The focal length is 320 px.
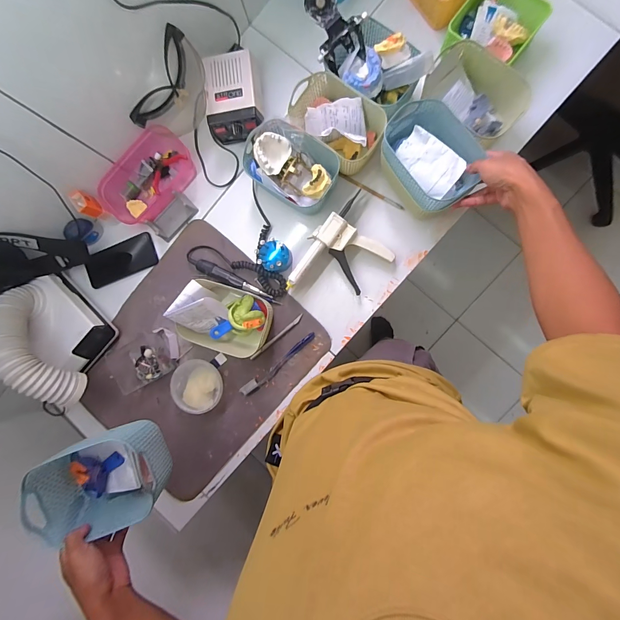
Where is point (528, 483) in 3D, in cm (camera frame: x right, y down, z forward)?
(13.4, 10.6, 19.9)

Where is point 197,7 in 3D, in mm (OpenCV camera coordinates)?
(-202, -541, 567)

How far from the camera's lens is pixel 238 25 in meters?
0.63

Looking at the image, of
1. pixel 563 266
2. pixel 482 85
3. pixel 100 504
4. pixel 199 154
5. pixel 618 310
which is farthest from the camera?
pixel 199 154

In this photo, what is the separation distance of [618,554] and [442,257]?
1292 mm

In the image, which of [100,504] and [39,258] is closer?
[100,504]

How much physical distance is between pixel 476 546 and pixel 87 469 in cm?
52.5

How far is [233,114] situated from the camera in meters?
0.59

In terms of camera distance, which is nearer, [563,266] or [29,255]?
[563,266]

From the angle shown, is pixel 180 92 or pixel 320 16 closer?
pixel 320 16

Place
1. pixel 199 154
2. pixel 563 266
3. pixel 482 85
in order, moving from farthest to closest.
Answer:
1. pixel 199 154
2. pixel 482 85
3. pixel 563 266

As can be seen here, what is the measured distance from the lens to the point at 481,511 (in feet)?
0.64

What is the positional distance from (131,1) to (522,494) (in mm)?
758

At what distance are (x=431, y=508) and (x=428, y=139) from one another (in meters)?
0.53

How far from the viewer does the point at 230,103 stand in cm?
58.5

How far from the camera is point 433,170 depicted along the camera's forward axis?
53.1 centimetres

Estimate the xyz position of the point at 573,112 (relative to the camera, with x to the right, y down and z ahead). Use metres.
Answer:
(1.006, -0.753, 1.222)

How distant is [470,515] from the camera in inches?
7.65

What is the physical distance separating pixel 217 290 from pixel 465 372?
3.713ft

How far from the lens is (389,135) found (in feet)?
1.83

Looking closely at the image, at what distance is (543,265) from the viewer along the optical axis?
399 millimetres

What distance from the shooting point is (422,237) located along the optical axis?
2.057 ft

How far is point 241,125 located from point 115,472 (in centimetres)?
62.7
